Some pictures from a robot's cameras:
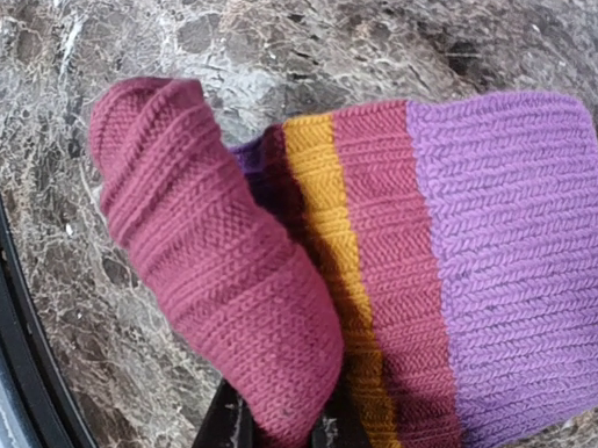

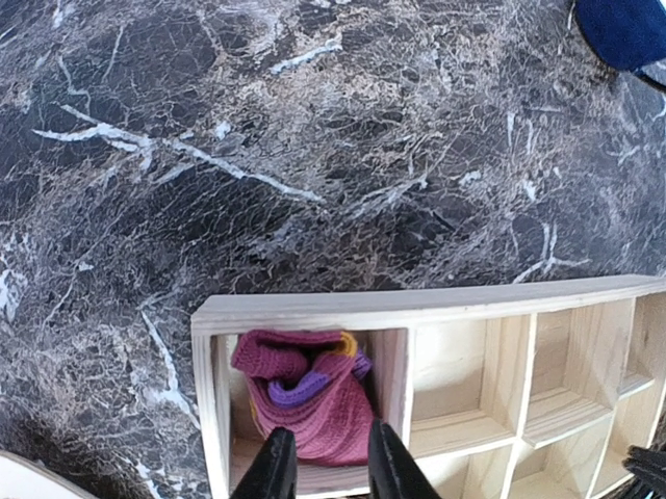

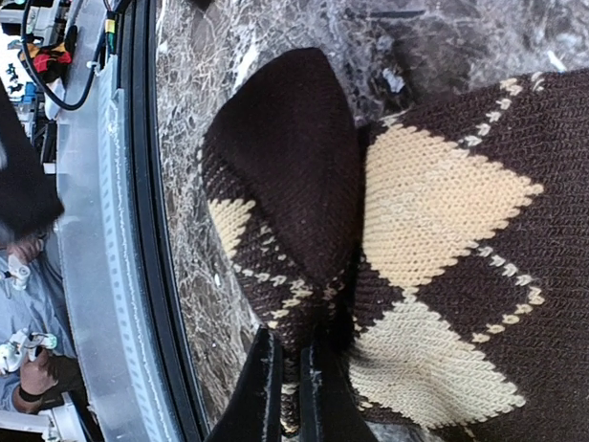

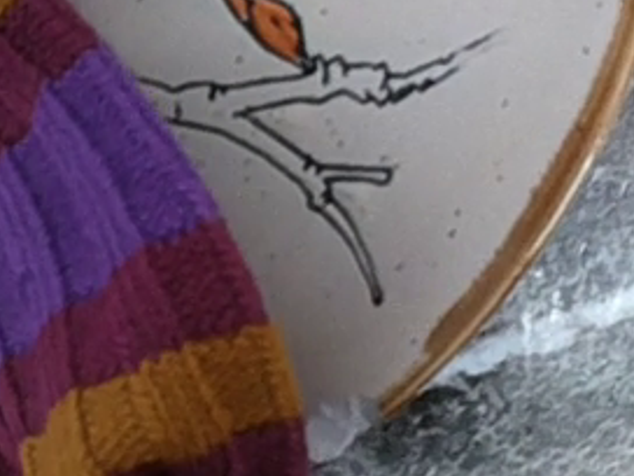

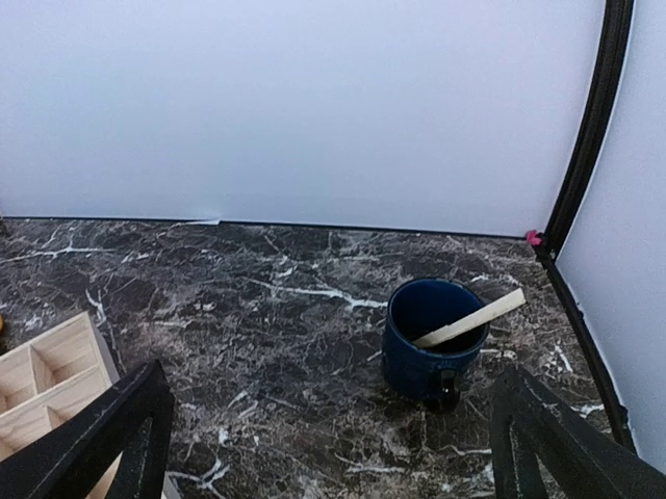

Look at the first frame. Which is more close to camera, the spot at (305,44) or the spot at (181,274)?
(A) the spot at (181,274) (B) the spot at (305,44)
A
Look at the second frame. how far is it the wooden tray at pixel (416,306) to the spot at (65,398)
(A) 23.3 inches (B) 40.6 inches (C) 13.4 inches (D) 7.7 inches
D
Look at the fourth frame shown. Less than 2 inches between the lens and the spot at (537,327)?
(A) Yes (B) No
B
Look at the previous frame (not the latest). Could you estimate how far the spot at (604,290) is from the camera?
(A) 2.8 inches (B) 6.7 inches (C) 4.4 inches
C
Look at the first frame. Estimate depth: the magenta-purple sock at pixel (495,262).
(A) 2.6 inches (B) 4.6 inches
A
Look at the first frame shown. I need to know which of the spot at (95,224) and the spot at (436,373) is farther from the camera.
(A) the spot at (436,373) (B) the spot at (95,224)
B
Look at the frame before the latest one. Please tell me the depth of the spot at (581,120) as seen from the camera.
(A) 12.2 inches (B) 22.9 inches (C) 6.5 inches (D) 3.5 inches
D
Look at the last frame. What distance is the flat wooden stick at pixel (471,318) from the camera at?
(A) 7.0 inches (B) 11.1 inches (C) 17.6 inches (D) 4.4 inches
B
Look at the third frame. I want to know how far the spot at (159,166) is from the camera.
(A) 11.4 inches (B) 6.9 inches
B
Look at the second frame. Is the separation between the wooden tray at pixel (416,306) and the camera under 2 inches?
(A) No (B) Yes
A
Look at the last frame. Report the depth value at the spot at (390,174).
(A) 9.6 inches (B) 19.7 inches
B
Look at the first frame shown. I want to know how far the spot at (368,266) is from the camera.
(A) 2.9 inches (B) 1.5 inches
A
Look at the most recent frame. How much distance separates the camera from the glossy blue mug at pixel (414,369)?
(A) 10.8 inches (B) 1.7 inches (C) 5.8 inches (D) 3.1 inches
A
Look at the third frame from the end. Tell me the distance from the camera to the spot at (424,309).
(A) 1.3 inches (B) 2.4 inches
B
